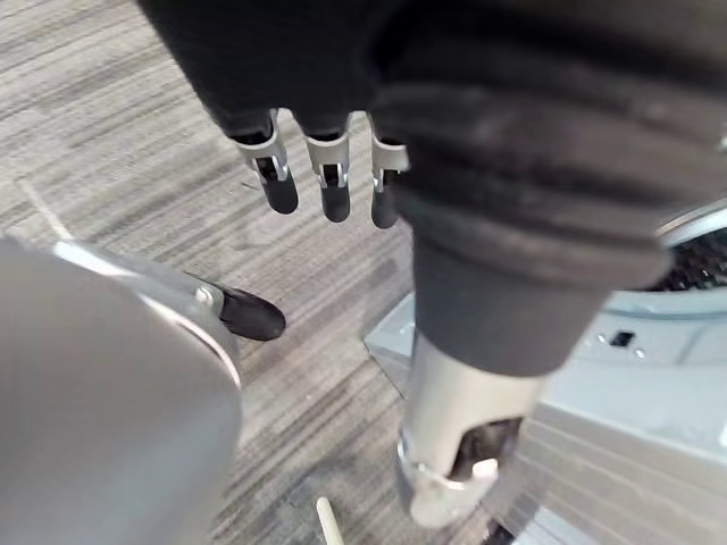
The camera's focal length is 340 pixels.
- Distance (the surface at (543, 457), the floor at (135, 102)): 67.5 cm.
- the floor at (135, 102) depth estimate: 50.9 cm.
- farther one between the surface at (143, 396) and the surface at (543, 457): The surface at (543, 457).
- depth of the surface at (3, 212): 45.0 cm.
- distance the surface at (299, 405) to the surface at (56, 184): 47.5 cm.
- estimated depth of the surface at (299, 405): 57.6 cm.
